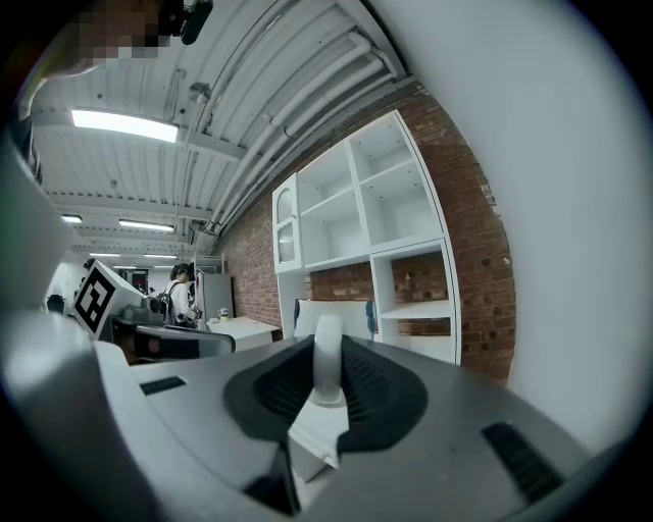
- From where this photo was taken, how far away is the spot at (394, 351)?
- around 0.08 m
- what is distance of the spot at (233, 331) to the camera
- around 1.44 m
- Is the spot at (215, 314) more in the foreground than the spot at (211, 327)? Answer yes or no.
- no
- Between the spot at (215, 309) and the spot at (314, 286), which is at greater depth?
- the spot at (215, 309)
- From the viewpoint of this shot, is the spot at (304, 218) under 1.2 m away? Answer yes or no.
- yes
